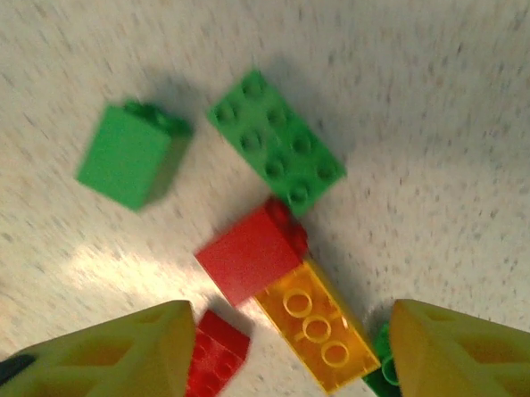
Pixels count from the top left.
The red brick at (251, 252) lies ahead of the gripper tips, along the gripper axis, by 56 mm.
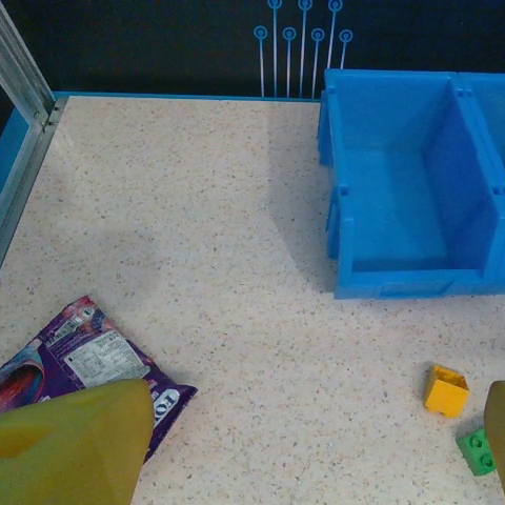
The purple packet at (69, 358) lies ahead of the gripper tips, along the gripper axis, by 199 mm.
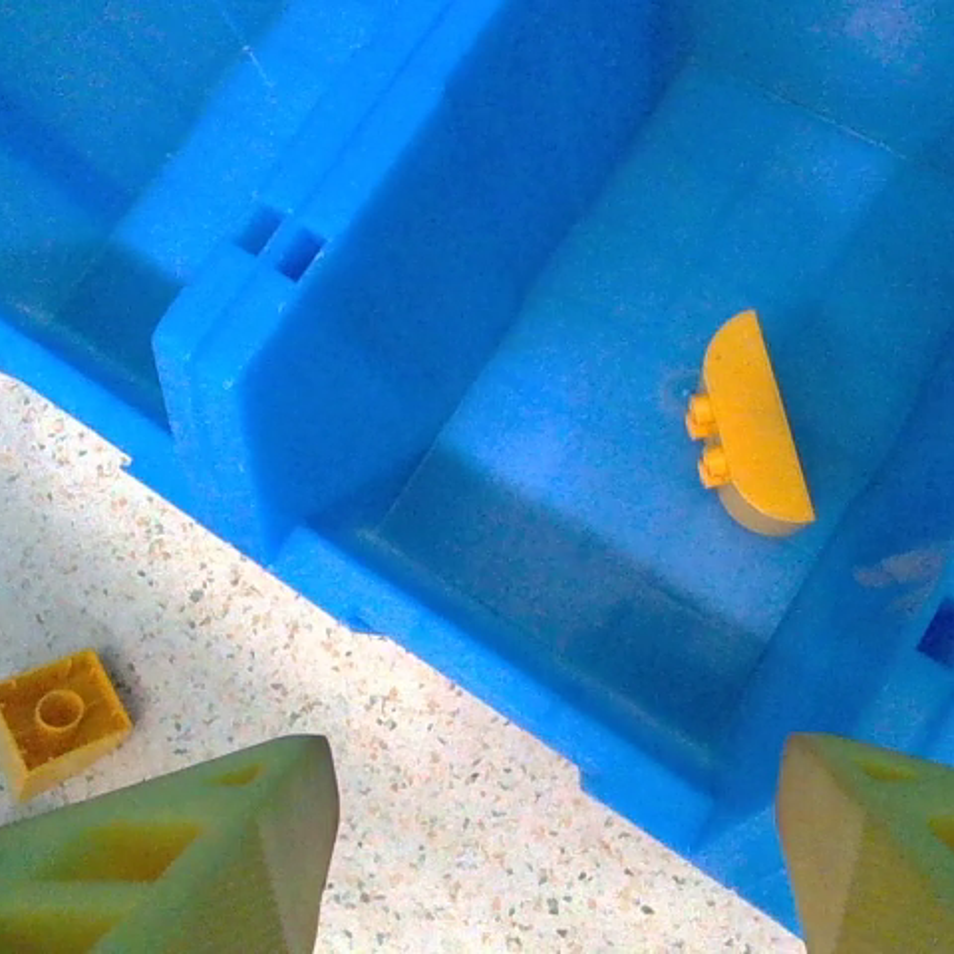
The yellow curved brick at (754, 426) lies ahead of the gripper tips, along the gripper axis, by 132 mm.
